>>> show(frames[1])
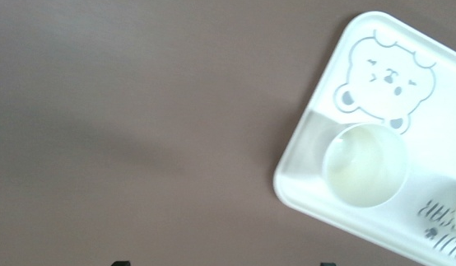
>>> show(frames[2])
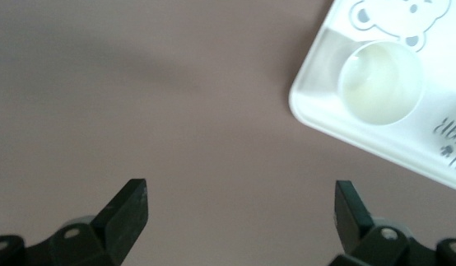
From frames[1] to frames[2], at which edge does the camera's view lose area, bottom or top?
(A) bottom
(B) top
B
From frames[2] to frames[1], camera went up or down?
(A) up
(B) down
A
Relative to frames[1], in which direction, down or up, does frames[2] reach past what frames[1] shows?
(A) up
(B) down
B
